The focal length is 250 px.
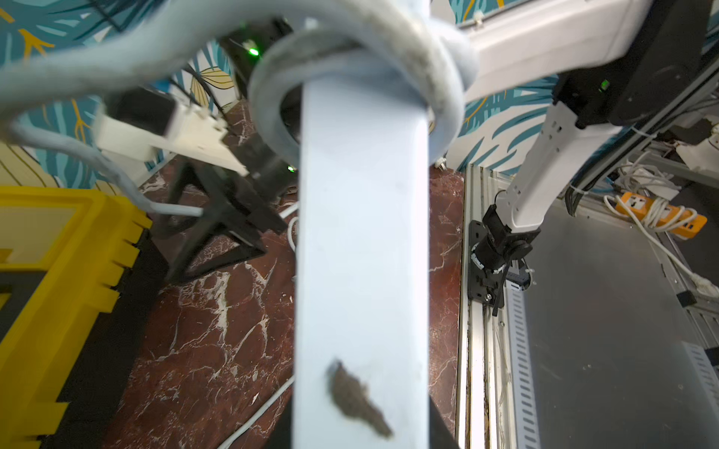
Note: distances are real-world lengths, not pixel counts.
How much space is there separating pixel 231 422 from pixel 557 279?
67.7 cm

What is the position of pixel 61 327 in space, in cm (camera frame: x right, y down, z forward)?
(-28.8, 9.5, 24.3)

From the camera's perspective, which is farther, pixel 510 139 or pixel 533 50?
pixel 510 139

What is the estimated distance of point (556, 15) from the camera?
0.20m

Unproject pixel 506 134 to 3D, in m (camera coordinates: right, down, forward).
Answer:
(0.400, -0.225, 0.680)

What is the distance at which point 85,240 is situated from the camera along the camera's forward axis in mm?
275

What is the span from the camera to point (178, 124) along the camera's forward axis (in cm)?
17.4

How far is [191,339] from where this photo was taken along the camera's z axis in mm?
393

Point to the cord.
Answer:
(447, 88)

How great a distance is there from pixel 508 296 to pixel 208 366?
0.56 meters

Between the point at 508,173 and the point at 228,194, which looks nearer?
the point at 228,194

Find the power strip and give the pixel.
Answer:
(688, 229)

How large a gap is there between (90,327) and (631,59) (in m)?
0.57

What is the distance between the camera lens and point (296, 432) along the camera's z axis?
0.156 ft

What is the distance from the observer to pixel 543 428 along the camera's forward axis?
400 millimetres

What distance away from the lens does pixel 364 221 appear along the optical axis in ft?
0.17

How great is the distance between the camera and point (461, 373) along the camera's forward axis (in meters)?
0.43

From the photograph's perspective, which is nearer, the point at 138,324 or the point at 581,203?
the point at 138,324

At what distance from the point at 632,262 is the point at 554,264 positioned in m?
0.23
